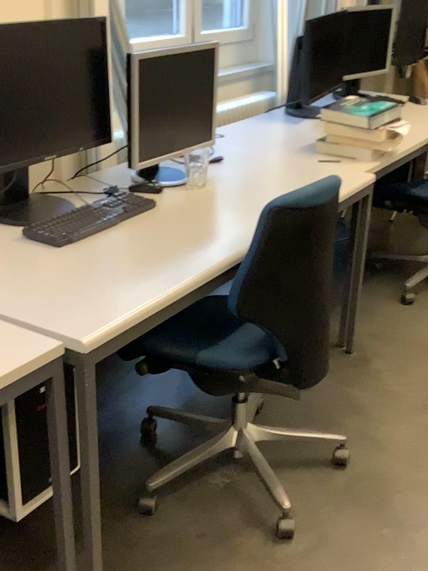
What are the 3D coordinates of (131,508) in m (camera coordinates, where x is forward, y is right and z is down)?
(2.22, -0.23, 0.63)

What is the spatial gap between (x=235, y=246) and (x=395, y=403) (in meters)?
1.06

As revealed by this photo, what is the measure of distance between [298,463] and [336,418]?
12.9 inches

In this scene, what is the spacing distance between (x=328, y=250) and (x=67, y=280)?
2.18 ft

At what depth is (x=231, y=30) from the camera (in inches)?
183

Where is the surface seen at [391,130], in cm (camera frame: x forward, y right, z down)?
(335, 76, -66)

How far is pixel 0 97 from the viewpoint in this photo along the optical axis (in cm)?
202

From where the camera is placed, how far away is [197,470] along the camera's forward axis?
2.40m

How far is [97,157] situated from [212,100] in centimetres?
58

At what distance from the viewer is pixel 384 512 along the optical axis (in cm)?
223

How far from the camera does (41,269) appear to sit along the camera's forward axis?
1.94 meters

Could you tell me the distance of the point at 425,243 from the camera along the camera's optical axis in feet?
13.7

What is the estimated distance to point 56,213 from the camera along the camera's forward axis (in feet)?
7.30

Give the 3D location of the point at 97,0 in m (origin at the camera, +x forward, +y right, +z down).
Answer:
(2.57, -0.37, -0.91)

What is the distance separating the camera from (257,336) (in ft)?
7.39

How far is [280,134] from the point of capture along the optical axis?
10.9 ft
